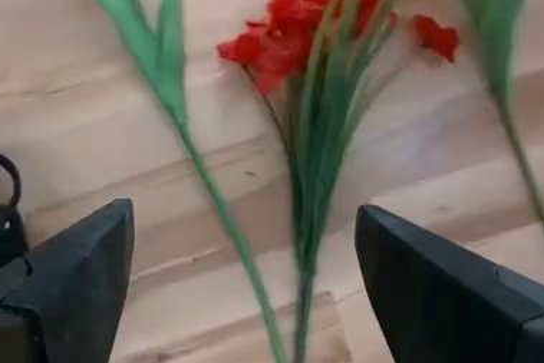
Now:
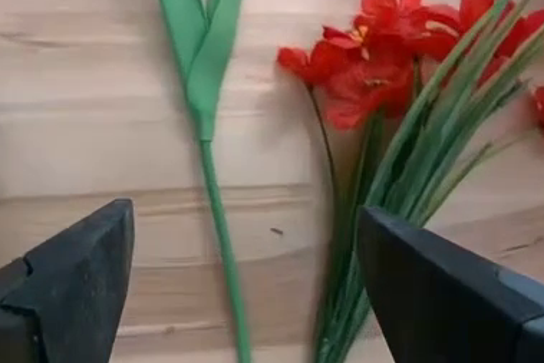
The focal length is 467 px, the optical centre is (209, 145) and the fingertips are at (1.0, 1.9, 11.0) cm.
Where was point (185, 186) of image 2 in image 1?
[178, 159]
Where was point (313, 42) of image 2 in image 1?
[236, 36]
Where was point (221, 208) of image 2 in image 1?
[206, 169]
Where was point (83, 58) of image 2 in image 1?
[85, 92]
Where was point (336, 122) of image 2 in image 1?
[267, 88]
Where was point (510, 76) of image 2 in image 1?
[381, 21]
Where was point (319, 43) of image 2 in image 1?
[239, 37]
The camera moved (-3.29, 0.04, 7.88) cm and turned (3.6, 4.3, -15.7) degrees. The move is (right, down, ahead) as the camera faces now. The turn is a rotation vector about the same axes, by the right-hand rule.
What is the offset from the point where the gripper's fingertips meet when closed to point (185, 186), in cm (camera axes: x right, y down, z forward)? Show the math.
Match in image 1: (178, 159)
Lens distortion: small
Corrected for the turn = (178, 159) rotated by (-3.6, -4.3, 15.7) degrees = (136, 174)
Disparity in x = 136 - 185 = -49 px
Pixels from centre = 136 - 209 = -73 px
Depth = (focal length * move right - pixels from centre * move ahead) / disparity = (467 * (-3.29) - (-73) * 7.88) / (-49) = (-1536.43 - (-575.24)) / (-49) = -961.19 / (-49) = 19.6 cm
Right of the camera = (x - centre x) * depth / focal length = (185 - 209) * 19.6 / 467 = -1.0 cm
Down from the camera = (y - centre y) * depth / focal length = (186 - 145) * 19.6 / 467 = 1.7 cm
From the fingertips = (right, down, depth) - fingertips = (-1.0, 1.7, 19.6) - (1.0, 1.9, 11.0) = (-2.0, -0.2, 8.6) cm
Between the fingers? no
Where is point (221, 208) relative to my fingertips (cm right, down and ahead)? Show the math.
Match in image 1: (206, 169)
Lens distortion: small
Corrected for the turn = (206, 169) rotated by (-3.6, -4.3, 15.7) degrees = (161, 192)
Disparity in x = 161 - 221 = -60 px
Pixels from centre = 161 - 209 = -48 px
Depth = (focal length * move right - pixels from centre * move ahead) / disparity = (467 * (-3.29) - (-48) * 7.88) / (-60) = (-1536.43 - (-378.24)) / (-60) = -1158.19 / (-60) = 19.3 cm
Right of the camera = (x - centre x) * depth / focal length = (221 - 209) * 19.3 / 467 = 0.5 cm
Down from the camera = (y - centre y) * depth / focal length = (208 - 145) * 19.3 / 467 = 2.6 cm
From the fingertips = (right, down, depth) - fingertips = (0.5, 2.6, 19.3) - (1.0, 1.9, 11.0) = (-0.5, 0.7, 8.3) cm
Between the fingers? no
